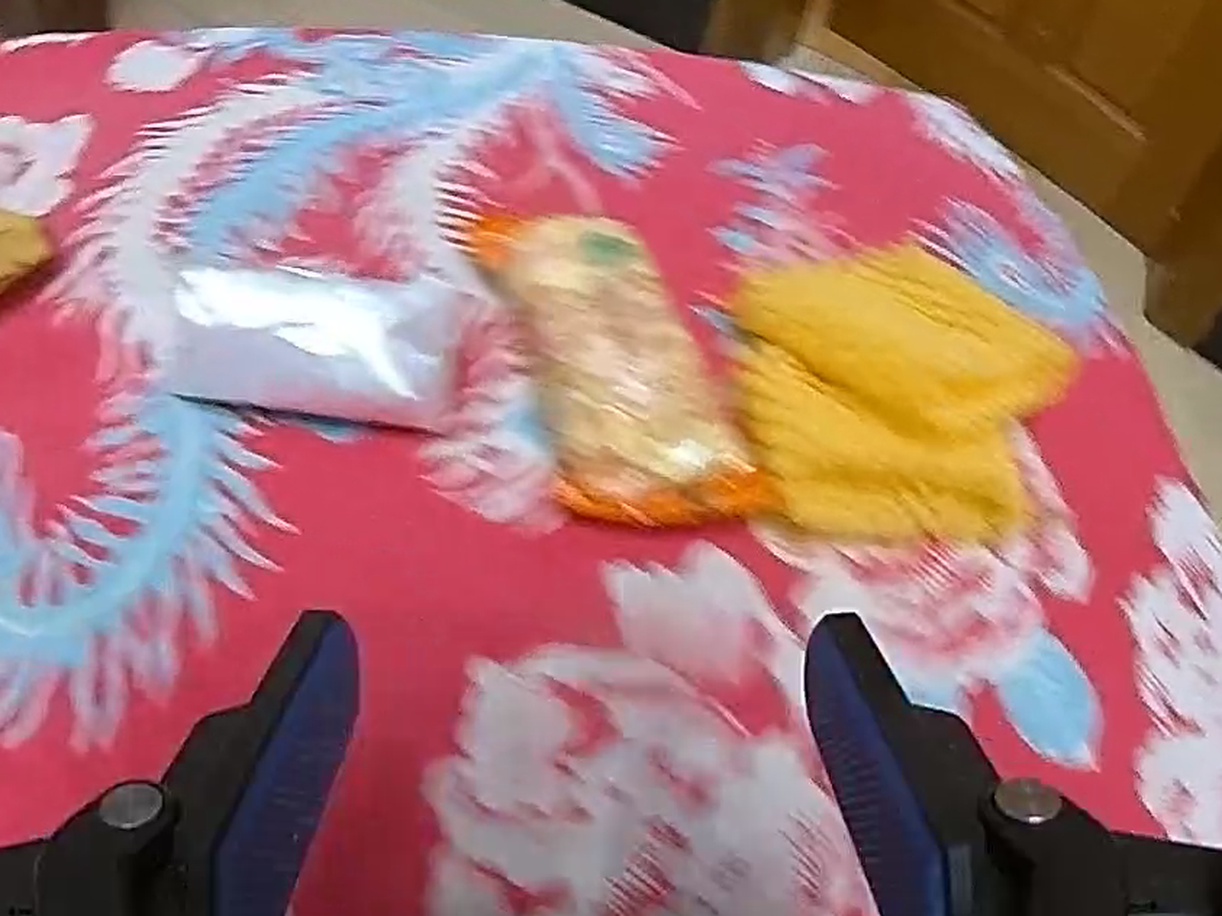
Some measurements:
> If the camera pans right, will the white wrapper drift toward the middle of the frame?
no
> From the camera's own point of view, is the white wrapper toward its left or right?
left
